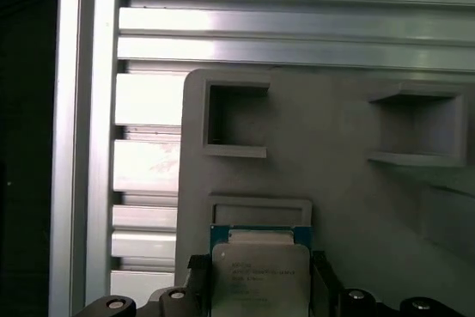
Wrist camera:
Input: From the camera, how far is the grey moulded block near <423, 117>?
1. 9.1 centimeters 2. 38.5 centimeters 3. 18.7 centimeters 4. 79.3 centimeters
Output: 3.
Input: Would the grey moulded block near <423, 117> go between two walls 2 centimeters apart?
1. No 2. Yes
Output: 1.
